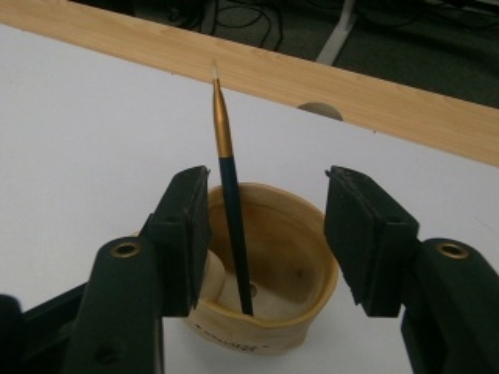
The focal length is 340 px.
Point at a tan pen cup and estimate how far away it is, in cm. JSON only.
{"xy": [293, 267], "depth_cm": 20.6}
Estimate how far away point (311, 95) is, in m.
0.351
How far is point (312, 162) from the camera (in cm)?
27.6
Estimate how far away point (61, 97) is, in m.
0.324
